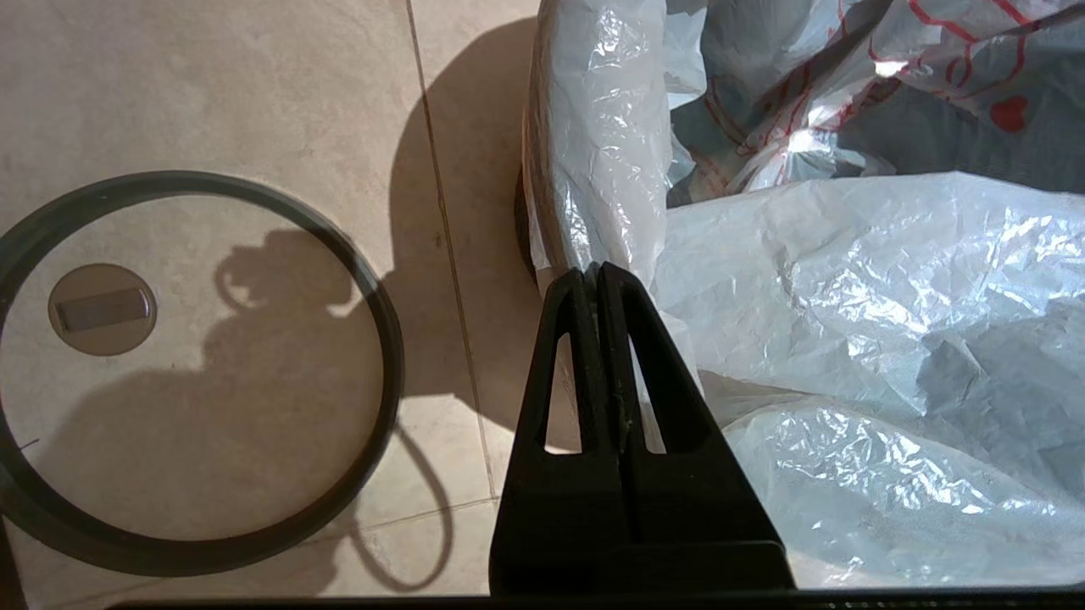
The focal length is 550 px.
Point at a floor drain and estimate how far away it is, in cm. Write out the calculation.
Pixel: (103, 307)
Edges: (102, 263), (102, 355)
Size in pixels = 355 − 263 = 92 px
Physical size ≈ 5.8 cm
Distance from the camera = focal length × physical size ÷ size in pixels = 550 × 5.8 ÷ 92 = 34.7 cm
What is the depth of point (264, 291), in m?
0.365
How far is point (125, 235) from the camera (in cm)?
34.4
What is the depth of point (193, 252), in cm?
35.3
